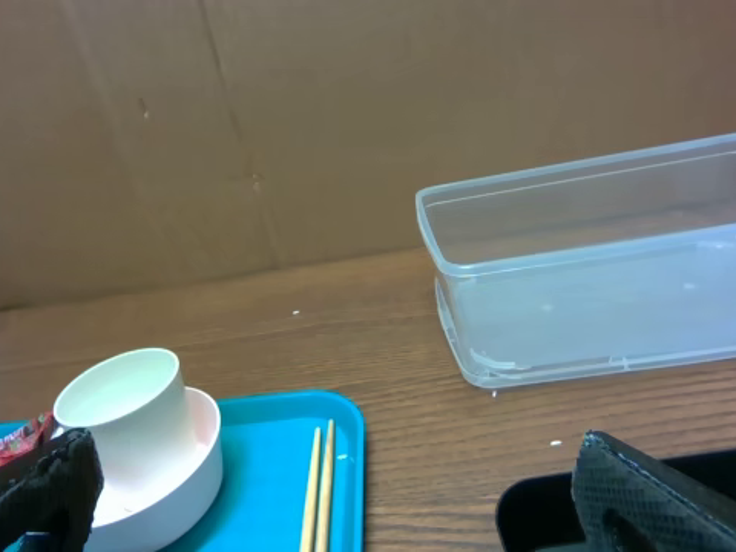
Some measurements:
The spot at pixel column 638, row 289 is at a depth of 13.6 in.
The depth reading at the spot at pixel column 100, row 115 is 22.0 in.
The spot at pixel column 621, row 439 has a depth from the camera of 12.6 in.
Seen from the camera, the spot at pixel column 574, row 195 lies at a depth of 19.5 in.
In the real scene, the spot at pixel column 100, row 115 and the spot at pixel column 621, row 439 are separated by 23.7 in, point to point.
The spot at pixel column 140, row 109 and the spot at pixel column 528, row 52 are 17.1 in apart.
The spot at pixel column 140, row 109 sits 21.9 in from the camera.
